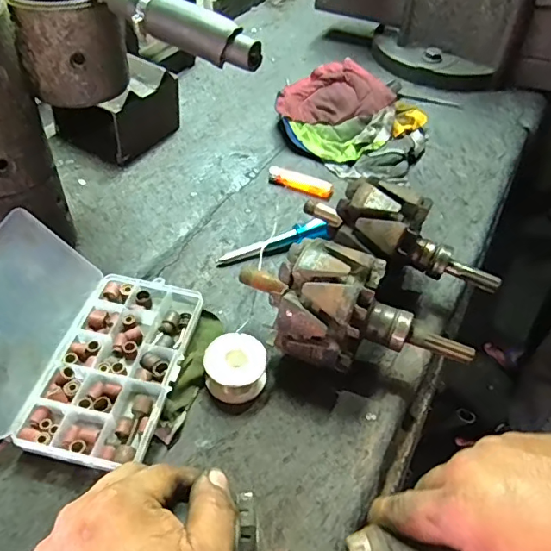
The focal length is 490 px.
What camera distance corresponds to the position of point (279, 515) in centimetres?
36.2

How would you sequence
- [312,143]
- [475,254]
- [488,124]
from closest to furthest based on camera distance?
[475,254] → [312,143] → [488,124]

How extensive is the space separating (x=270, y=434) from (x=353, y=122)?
45.6cm

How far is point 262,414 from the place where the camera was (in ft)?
1.371

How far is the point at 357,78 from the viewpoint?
0.706m

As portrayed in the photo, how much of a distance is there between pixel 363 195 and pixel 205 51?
0.192 m

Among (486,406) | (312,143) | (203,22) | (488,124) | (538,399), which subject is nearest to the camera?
(203,22)

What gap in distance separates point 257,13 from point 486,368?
1.164 metres

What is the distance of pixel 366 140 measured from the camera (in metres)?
0.677

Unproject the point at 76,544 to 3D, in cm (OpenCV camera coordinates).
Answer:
(-9.7, 13.1, 23.4)

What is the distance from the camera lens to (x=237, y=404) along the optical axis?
0.422 metres

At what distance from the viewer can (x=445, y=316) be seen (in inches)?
19.81

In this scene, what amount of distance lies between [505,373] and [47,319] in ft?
4.652

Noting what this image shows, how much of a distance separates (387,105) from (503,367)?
3.631ft

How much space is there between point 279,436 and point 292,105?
476 mm

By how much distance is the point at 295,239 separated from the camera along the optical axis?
55.0 cm

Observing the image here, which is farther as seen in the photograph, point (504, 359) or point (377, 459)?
point (504, 359)

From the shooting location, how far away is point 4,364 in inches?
15.01

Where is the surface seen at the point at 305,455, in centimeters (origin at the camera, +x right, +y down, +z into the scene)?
(2.4, 14.6, 39.5)

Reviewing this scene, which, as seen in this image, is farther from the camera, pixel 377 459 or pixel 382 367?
pixel 382 367

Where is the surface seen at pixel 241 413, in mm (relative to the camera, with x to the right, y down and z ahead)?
(-29, 118, 418)

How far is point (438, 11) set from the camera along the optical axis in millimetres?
808

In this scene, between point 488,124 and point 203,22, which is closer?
point 203,22
